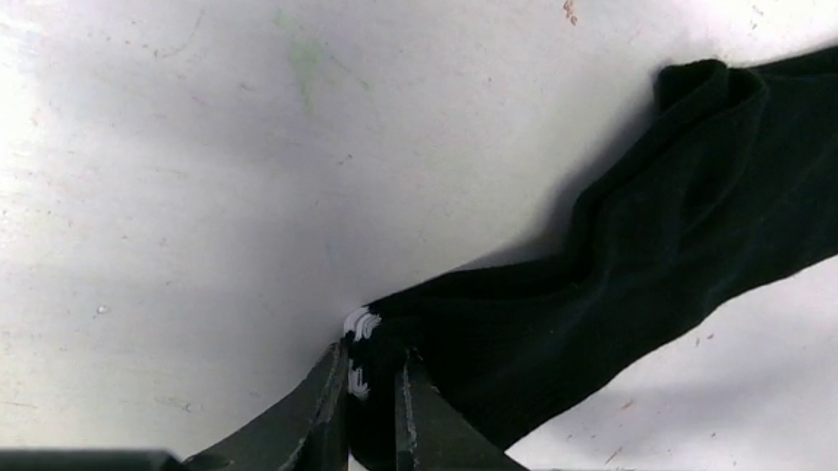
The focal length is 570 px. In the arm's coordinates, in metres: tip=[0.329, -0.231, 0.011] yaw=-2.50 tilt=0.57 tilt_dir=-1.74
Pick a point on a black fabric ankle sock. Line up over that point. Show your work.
Black fabric ankle sock: at (739, 191)
Spot straight below the gripper: (376, 357)
Offset right in the picture: about 0.112 m
Offset up in the picture: about 0.033 m
Picture right, in the arm's axes = (cos(yaw), sin(yaw)) = (cos(-2.50), sin(-2.50)) = (-0.801, -0.598)
Picture up, in the arm's axes = (-sin(yaw), cos(yaw)) = (0.598, -0.801)
Move = offset right * picture right + offset up * picture up = 0.112 * (-0.801, -0.598) + 0.033 * (0.598, -0.801) = (-0.070, -0.093) m
Goal = tip + move = (0.329, -0.231) + (-0.070, -0.093) = (0.259, -0.324) m
Length of the move = sqrt((-0.070)^2 + (-0.093)^2) = 0.116 m
Lined up to begin with (within 0.02 m)? 0.116 >= 0.02, so no
